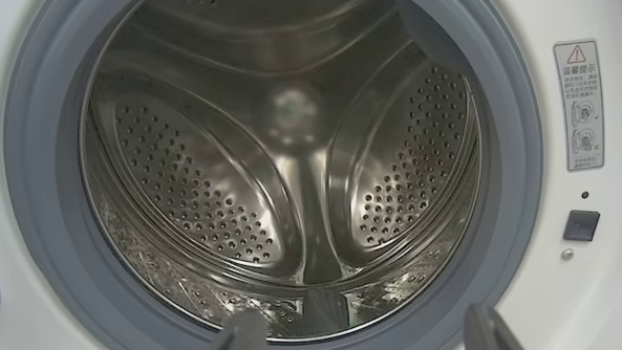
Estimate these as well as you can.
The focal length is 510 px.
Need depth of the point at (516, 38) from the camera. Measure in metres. 0.342 metres or so.
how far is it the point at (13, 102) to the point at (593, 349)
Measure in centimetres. Approximately 46.2 centimetres.
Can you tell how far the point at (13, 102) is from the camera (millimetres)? About 362 millimetres from the camera.
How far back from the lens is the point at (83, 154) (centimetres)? The camera is 40.9 centimetres from the point at (83, 154).
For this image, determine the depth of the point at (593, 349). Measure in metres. Approximately 0.375 metres.
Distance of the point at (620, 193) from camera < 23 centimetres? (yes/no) No.
